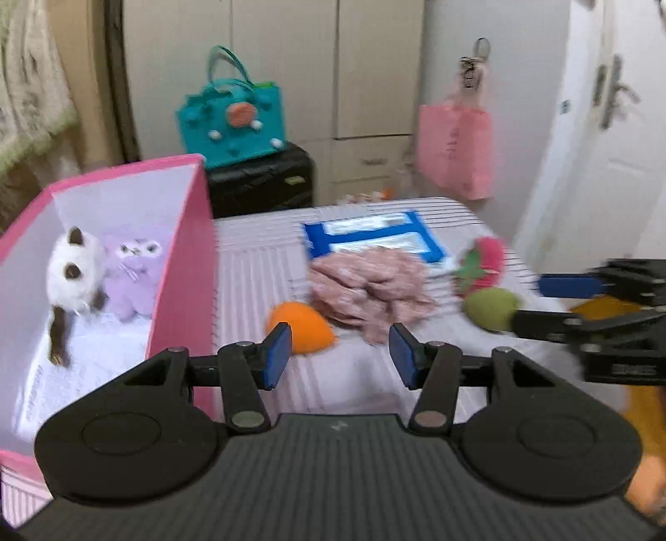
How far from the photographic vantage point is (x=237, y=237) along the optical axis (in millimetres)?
363

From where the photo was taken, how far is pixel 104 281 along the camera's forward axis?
0.24 meters

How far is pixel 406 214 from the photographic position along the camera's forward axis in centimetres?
35.0

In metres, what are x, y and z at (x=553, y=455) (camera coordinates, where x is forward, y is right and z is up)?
(0.040, 0.043, -0.039)

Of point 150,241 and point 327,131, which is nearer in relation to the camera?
point 150,241

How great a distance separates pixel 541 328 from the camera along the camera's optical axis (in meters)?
0.15

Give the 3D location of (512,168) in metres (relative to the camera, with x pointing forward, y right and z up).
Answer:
(0.755, 0.501, 0.252)

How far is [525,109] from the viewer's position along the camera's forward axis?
0.65 metres

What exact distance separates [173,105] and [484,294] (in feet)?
3.35

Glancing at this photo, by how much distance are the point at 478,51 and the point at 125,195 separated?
3.321 ft

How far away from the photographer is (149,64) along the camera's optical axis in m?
0.71

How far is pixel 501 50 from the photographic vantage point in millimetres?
657

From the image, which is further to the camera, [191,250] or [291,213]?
[291,213]

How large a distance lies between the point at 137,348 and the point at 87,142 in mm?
1117

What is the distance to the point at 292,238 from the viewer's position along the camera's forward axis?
14.41 inches

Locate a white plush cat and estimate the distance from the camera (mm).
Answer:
(73, 266), 212 mm

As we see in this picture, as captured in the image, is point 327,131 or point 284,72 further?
point 327,131

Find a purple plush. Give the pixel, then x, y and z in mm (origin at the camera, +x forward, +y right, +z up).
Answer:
(133, 271), at (250, -192, -13)

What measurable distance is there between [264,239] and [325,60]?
0.87 meters
